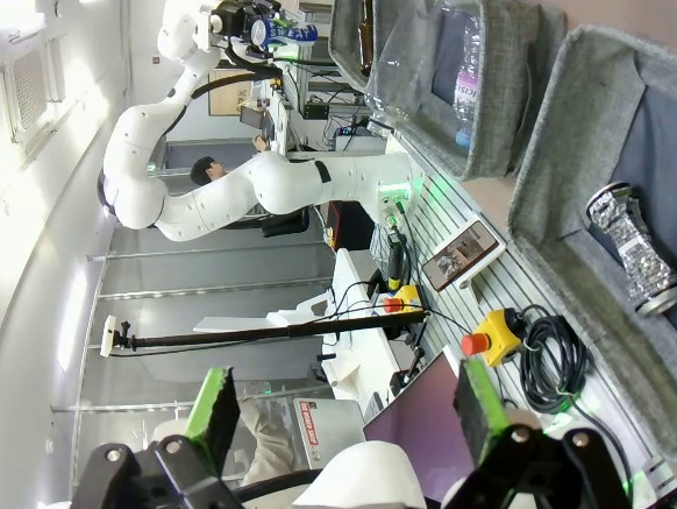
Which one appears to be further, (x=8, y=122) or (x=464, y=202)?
(x=8, y=122)

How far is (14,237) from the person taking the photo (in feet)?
6.865

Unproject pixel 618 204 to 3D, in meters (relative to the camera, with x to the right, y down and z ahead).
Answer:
(0.232, -0.041, 0.293)

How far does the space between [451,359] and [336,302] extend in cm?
56.3

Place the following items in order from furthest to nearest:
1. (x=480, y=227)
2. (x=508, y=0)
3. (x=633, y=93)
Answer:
(x=480, y=227) → (x=508, y=0) → (x=633, y=93)

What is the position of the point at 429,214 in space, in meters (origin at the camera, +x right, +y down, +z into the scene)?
(0.214, -0.093, 0.965)

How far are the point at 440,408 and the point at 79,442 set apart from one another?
2836 millimetres

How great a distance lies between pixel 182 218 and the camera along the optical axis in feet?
2.860

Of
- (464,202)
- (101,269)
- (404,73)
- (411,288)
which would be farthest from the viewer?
(101,269)

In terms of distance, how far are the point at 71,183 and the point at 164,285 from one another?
1.293 metres

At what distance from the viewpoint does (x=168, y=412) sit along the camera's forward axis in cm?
282.2

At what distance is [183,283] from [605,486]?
158.98 inches

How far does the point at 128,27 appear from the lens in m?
4.108

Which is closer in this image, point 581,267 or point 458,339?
point 581,267

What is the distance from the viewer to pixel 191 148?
207.35 inches

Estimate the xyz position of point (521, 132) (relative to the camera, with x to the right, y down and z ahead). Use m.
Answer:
(0.208, -0.138, 0.431)

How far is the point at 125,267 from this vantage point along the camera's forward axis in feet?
12.342

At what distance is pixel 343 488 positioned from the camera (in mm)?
397

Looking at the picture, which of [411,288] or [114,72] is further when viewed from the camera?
[114,72]

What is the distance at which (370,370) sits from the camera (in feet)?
3.776

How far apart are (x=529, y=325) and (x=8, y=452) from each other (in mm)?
2711

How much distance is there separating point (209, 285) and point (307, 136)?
194.8cm

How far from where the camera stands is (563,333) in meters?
0.550
